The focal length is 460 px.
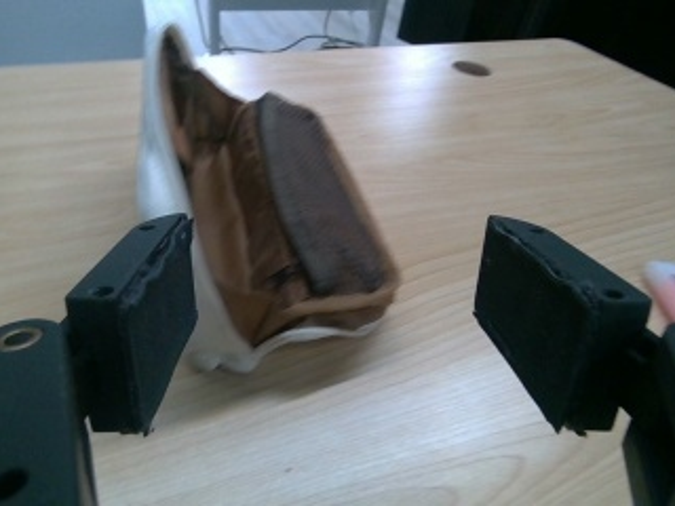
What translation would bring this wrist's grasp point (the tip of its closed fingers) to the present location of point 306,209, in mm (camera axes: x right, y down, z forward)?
(-14, -19, 137)

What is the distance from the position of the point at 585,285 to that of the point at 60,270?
27.8 cm

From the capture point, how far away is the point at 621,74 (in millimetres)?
635

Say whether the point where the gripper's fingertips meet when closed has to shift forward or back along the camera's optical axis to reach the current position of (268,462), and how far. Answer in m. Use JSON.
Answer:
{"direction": "forward", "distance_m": 0.094}

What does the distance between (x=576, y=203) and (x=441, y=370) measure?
0.225 metres

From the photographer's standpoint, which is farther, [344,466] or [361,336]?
[361,336]

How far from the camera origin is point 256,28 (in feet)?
4.638

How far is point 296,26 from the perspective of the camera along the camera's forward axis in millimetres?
1484

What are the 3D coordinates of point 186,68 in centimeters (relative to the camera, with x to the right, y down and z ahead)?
(-11.0, -13.4, 32.5)

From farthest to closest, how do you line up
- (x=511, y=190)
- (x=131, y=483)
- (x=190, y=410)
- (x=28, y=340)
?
(x=511, y=190)
(x=190, y=410)
(x=131, y=483)
(x=28, y=340)

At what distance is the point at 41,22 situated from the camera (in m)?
1.606

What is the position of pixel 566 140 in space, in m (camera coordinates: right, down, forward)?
(0.230, -0.114, 0.476)

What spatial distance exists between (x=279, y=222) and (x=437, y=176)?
0.198m

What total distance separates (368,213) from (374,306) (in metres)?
0.064

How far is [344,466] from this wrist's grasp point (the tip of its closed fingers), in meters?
0.141

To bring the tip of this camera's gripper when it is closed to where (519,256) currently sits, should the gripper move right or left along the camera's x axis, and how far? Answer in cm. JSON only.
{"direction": "right", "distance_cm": 3.8}

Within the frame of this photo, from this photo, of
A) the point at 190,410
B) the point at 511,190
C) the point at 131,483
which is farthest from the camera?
the point at 511,190

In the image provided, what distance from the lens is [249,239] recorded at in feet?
0.856

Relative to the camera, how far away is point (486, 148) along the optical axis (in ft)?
1.444

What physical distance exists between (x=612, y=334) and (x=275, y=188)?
20.3 centimetres

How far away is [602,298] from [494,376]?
19.5cm

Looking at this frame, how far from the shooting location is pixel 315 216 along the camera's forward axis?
24.2 centimetres

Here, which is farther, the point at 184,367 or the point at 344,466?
the point at 184,367

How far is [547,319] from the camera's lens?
3.34 inches

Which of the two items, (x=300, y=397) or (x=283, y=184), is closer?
(x=300, y=397)

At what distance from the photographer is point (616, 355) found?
3.00 inches

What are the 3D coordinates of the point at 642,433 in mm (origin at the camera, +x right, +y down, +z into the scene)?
(46, 27, 71)
